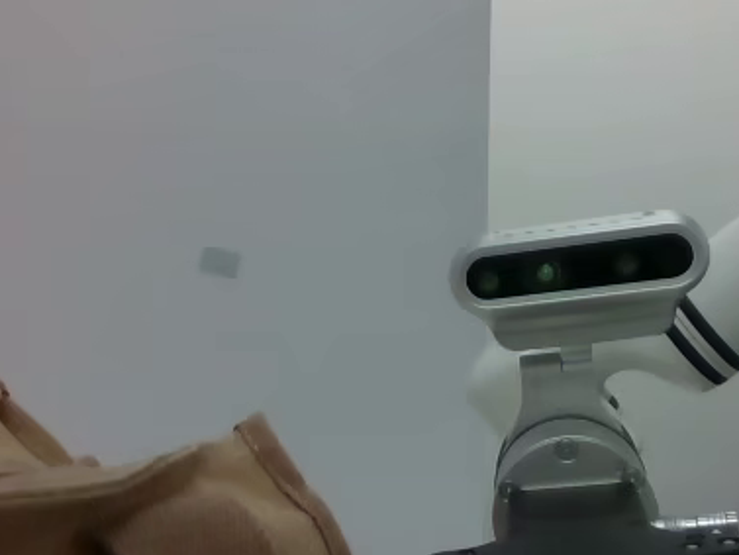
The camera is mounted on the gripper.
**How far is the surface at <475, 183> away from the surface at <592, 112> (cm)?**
130.5 cm or so.

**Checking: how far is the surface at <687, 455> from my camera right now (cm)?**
Somewhere near 233.1 cm.

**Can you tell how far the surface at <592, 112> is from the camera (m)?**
2.180 m from the camera.

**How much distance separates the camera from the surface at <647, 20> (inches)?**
The camera is 85.0 in from the surface at <647, 20>.

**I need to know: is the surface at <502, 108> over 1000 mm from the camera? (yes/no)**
Yes.

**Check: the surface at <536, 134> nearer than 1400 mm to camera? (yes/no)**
No.

